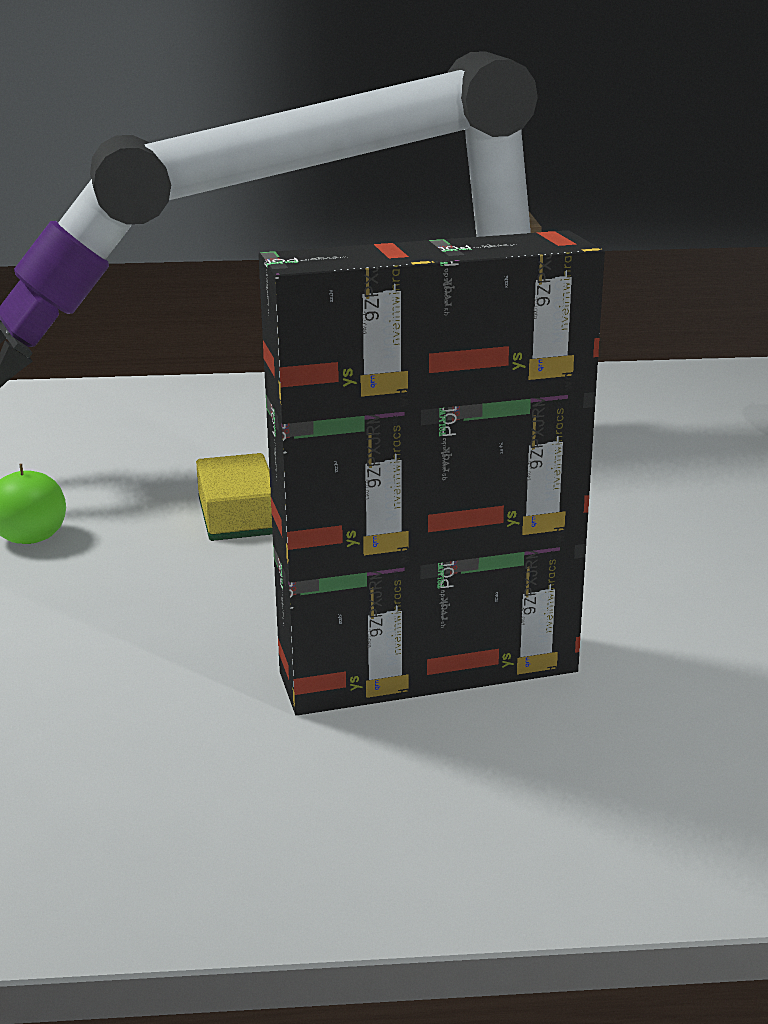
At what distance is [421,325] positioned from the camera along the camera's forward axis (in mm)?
789

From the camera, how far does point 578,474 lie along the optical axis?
2.823 ft

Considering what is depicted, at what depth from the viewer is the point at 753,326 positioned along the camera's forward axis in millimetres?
4475

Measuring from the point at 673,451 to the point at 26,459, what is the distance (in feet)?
2.119

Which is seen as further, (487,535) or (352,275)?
(487,535)

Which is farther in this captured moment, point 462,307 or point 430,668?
point 430,668

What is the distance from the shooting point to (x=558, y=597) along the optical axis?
2.943ft

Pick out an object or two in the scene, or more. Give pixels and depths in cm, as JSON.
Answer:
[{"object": "sponge", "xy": [235, 496], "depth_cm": 111.5}]

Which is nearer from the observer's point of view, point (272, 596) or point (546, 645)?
point (546, 645)

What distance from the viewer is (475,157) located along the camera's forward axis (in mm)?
1187

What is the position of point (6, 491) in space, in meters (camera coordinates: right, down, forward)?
(-0.317, -0.017, 1.092)

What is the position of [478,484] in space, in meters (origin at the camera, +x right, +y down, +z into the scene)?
(0.061, -0.018, 0.844)

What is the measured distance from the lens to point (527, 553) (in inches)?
34.47

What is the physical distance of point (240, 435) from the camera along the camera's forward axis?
4.428ft

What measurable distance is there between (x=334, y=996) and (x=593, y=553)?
511 mm

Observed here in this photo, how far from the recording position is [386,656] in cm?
88.0

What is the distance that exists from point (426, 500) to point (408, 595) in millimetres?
69

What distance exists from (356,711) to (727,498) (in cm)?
48.0
